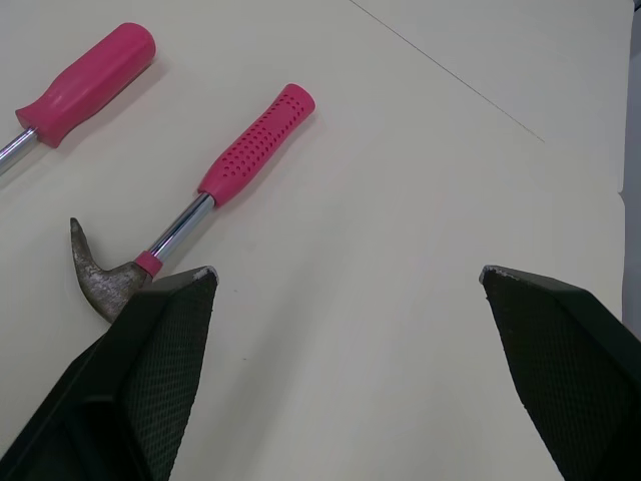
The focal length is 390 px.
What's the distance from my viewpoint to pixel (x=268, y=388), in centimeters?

around 18.6 cm

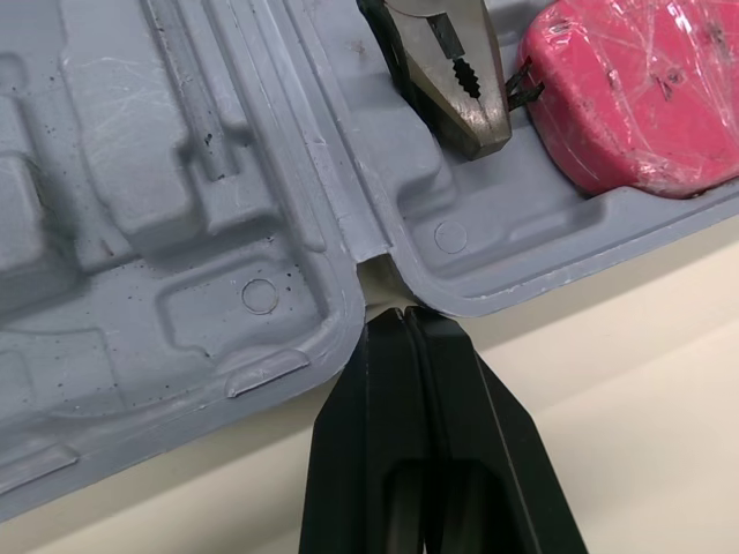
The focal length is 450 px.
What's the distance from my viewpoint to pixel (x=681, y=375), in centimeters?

around 11.5 cm

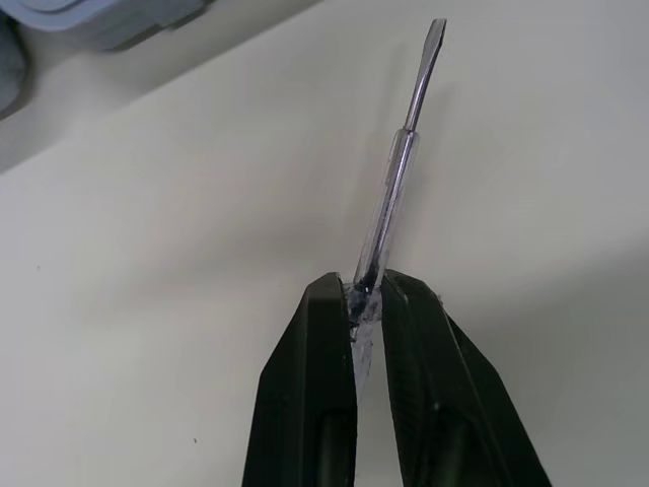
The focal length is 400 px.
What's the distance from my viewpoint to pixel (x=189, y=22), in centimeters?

around 11.1 cm

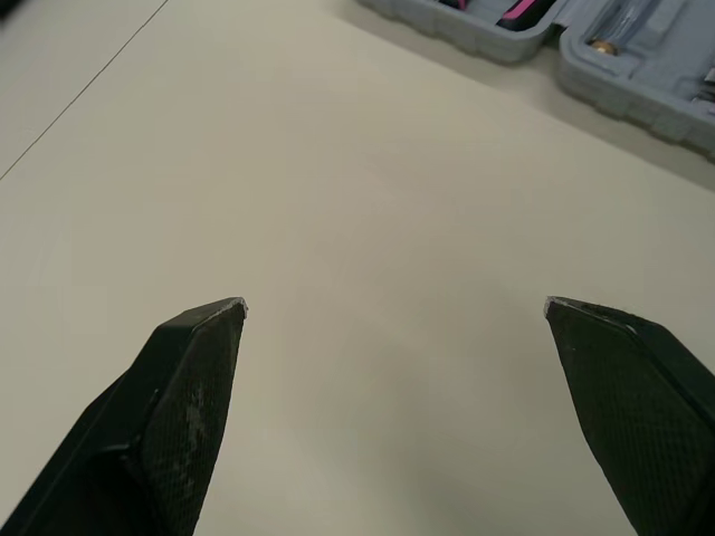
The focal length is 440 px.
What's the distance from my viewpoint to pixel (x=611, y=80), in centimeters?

around 17.9 cm

